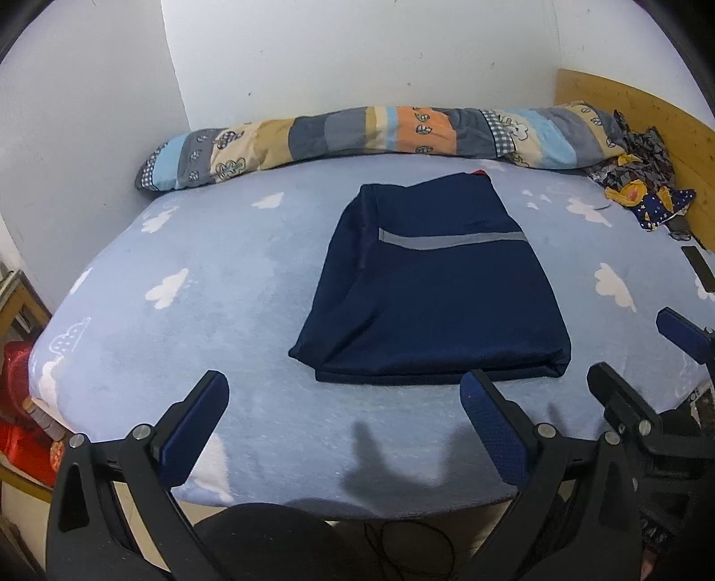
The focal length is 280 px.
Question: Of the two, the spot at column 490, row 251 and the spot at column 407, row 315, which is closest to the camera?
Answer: The spot at column 407, row 315

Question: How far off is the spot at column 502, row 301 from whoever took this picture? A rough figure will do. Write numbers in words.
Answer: Two hundred forty-two millimetres

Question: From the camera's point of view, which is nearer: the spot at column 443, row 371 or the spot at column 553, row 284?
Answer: The spot at column 443, row 371

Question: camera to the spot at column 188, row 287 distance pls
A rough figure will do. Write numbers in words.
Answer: Three hundred eighty-four millimetres

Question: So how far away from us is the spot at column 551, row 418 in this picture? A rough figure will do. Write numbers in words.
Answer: One hundred eighty-three millimetres

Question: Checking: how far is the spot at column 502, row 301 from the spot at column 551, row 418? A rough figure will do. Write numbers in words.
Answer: One hundred thirty millimetres

